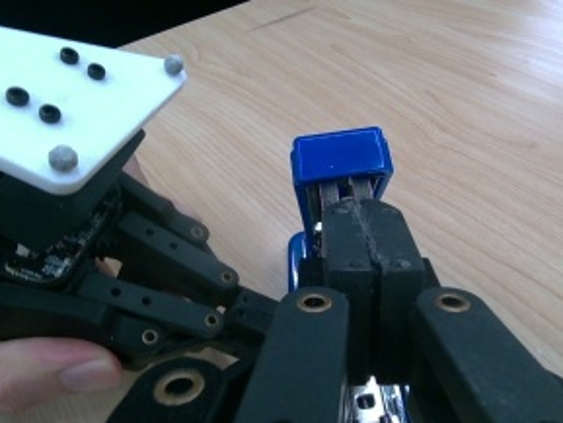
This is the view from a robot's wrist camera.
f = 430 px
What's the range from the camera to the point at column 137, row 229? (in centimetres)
15.9 centimetres.

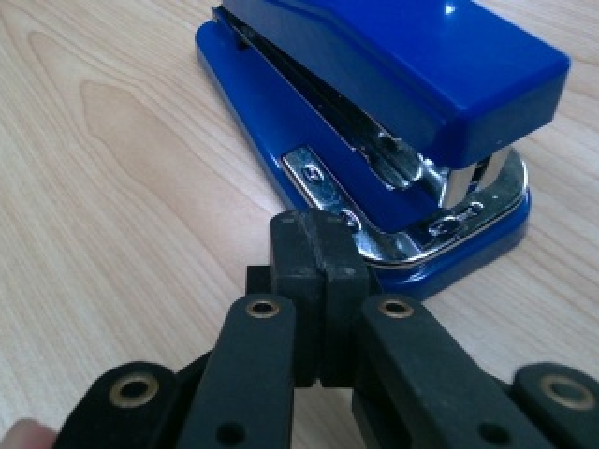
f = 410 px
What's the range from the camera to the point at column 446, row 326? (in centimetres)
10.3 centimetres.

